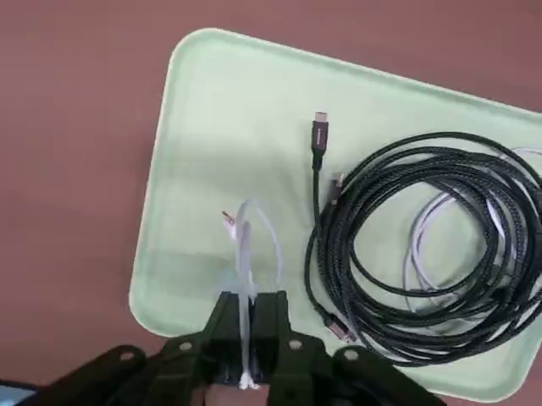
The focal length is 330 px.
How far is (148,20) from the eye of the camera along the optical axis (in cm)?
25.8

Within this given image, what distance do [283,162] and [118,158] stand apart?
14.0 cm

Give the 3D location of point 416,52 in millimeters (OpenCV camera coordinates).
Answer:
(116, -126, 263)

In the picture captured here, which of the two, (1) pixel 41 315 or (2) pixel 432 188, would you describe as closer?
(2) pixel 432 188

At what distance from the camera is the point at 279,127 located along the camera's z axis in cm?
27.3

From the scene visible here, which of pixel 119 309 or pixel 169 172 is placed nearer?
pixel 169 172

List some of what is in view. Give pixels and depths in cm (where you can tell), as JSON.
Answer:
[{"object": "thin whitish cable", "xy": [246, 253]}, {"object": "green tray", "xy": [221, 152], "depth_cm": 27.6}, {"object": "coiled black cable", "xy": [424, 246]}]

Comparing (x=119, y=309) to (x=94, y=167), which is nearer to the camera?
(x=94, y=167)

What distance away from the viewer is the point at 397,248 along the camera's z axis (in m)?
0.292

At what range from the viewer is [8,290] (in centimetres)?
29.8

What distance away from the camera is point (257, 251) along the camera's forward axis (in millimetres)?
292

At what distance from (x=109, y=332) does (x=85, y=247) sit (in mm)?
85

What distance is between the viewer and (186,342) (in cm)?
10.5

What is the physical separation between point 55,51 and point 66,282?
0.198 metres

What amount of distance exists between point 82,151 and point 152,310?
154 mm

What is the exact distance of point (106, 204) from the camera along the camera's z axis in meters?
0.284

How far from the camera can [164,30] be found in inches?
10.19

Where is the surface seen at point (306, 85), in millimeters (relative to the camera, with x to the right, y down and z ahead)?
(27, -99, 267)
